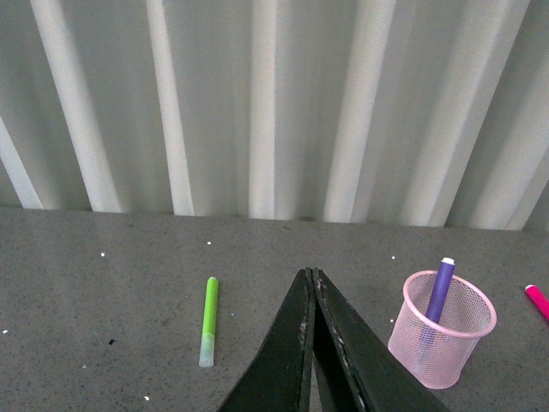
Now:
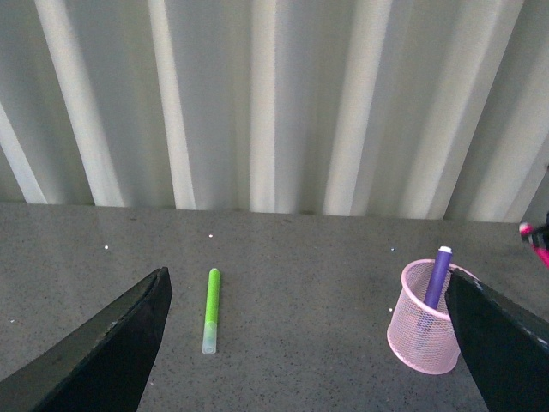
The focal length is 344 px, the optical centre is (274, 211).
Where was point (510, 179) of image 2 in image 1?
[513, 187]
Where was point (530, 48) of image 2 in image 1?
[533, 55]
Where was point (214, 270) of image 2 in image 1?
[212, 279]
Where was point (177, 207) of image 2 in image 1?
[176, 213]
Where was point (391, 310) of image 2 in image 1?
[392, 321]
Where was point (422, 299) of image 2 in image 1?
[424, 312]
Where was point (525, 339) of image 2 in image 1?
on the gripper
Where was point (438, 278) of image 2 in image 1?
[441, 291]
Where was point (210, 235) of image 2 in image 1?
[209, 242]
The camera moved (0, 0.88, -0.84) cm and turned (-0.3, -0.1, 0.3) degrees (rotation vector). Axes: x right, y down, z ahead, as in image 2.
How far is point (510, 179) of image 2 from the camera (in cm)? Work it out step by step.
Match in image 1: (513, 187)
Lens distortion: small
Without the rotation = (513, 187) rotated by (0.3, 0.1, -0.3) degrees = (514, 184)
Shift in y = 184 - 179 = 5 px, too small to triangulate
Depth by eye ≈ 62.4 cm
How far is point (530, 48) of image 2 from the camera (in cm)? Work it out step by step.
Match in image 1: (533, 55)
Lens distortion: small
Without the rotation = (533, 55) rotated by (0.3, 0.1, -0.3) degrees = (534, 51)
Shift in x = 534 - 530 = 4 px, too small to triangulate
Depth by eye ≈ 52.8 cm
